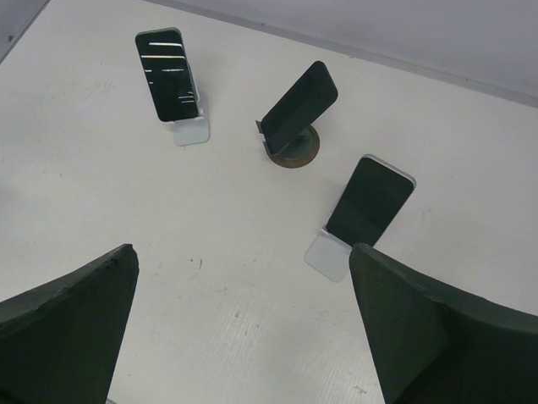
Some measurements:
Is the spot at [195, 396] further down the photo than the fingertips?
yes
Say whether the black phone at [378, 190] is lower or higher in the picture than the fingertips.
higher
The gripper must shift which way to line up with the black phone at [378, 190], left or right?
right
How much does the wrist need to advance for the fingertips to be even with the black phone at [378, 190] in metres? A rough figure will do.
approx. 0.21 m
